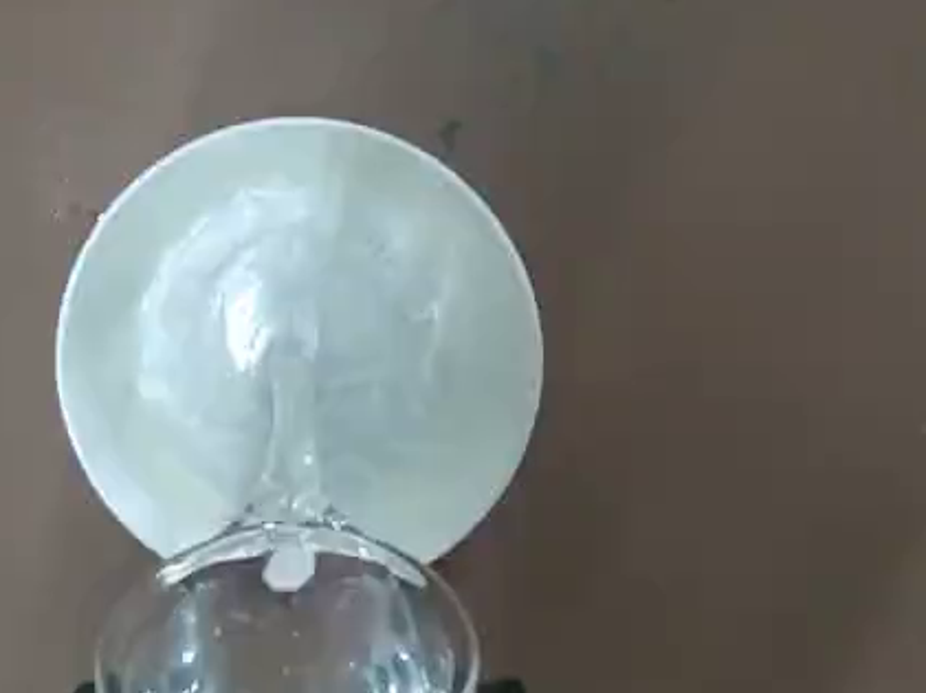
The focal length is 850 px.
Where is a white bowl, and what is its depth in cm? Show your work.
Pixel: (322, 234)
Opposite edges: (58, 334), (539, 342)
Span in the image = √((539 - 58)² + (342 - 334)²) = 481 px
True span ≈ 11.6 cm
Depth = focal length · true span / span in the image = 850 · 11.6 / 481 = 20.5 cm
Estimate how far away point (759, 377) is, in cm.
26.2
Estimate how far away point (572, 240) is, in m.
0.248
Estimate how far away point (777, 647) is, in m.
0.284
